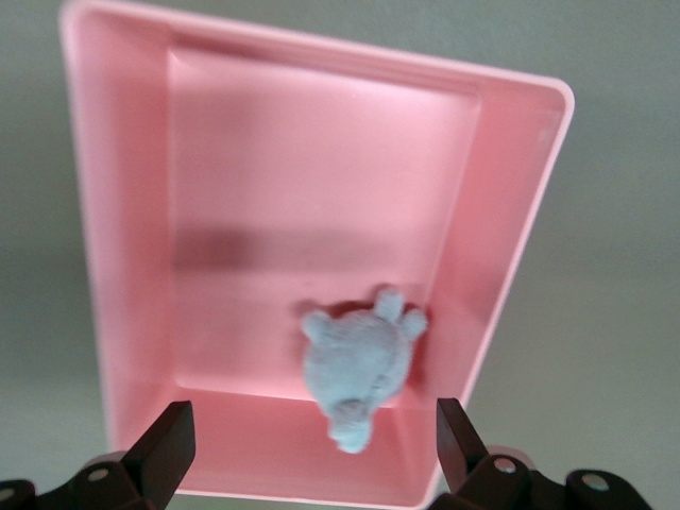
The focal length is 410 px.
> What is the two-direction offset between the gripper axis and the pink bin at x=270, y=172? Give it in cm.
left by 4.1 cm, up by 10.5 cm
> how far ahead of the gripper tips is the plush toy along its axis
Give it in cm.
~13.7 cm
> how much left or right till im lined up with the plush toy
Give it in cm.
right by 2.3 cm
